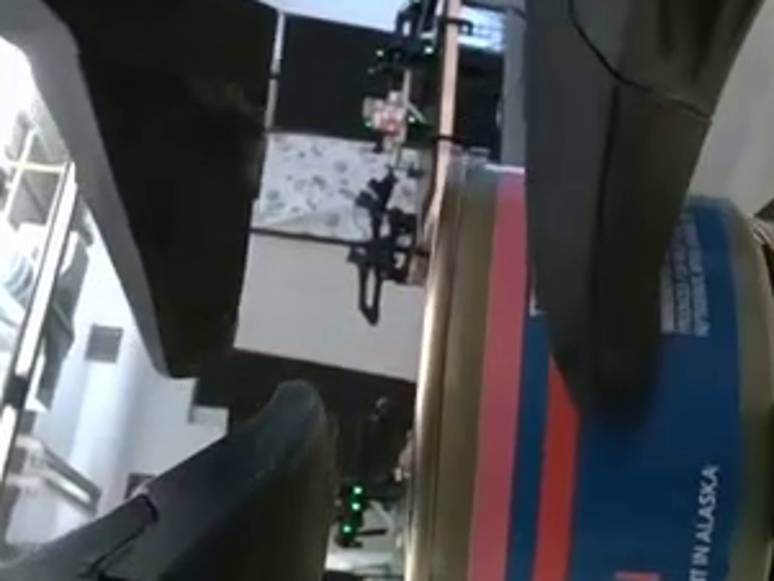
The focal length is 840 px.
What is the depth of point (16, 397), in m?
3.290
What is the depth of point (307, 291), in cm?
374.5
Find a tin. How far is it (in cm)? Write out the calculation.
Position in the image: (587, 520)
Edge pixels: (417, 425), (771, 445)
Apparent size = √((771 - 417)² + (445 - 425)²) = 355 px
Actual size ≈ 4.3 cm
Distance = focal length × actual size / apparent size = 840 × 4.3 / 355 = 10.2 cm
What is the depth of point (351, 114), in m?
3.634
